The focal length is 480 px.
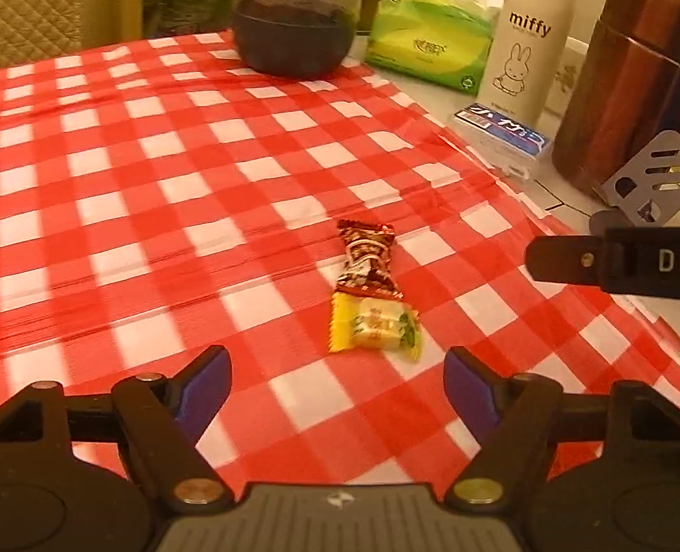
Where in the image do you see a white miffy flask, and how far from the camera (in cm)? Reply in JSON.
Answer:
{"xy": [534, 25], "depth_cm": 35.2}

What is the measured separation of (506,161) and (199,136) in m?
0.238

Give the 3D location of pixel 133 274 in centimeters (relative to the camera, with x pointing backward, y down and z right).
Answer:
(-23.0, 0.0, -10.6)

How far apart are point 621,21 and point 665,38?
0.129ft

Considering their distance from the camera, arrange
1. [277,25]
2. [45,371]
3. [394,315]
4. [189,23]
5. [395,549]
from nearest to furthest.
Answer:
[395,549] < [45,371] < [394,315] < [277,25] < [189,23]

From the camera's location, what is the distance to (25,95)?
1.151ft

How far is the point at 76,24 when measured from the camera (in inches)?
32.21

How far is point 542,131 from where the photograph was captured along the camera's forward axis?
1.490ft

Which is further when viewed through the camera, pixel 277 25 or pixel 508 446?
pixel 277 25

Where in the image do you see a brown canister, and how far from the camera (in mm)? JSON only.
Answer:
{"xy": [643, 79], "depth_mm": 299}

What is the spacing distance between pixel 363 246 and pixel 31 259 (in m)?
0.184

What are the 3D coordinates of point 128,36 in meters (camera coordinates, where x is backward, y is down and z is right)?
(-0.860, -0.507, -0.458)

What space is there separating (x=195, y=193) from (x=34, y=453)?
23.9 centimetres

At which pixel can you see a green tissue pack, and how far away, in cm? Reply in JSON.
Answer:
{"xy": [431, 36], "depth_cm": 46.4}

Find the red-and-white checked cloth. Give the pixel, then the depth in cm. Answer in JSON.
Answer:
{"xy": [97, 166], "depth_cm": 28.9}

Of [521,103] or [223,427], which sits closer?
[223,427]

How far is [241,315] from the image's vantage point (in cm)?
22.5

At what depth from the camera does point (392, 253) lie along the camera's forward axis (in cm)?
27.2

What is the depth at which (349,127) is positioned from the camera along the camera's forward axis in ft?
1.220

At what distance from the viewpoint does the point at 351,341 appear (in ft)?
0.728

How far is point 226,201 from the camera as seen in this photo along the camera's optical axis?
0.928ft
